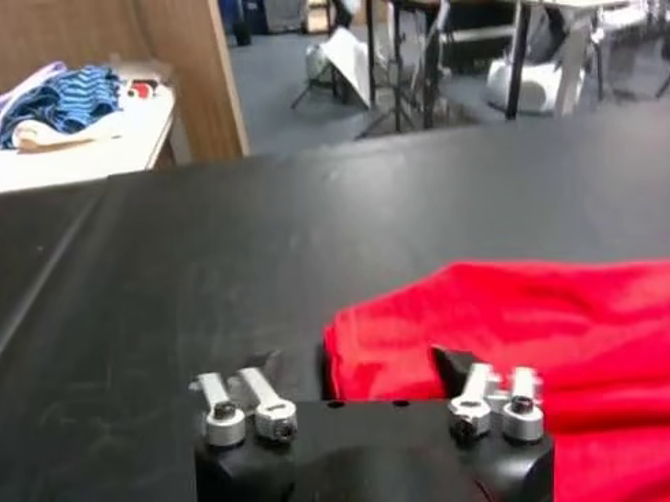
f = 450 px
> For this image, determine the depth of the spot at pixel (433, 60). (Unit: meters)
2.116 m
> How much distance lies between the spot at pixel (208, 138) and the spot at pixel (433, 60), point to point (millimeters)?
1425 mm
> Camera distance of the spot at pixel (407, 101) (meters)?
2.442 m
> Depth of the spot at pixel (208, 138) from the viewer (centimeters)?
109.9 cm
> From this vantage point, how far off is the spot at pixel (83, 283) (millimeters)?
408 mm
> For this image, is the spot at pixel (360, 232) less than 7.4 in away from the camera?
Nope
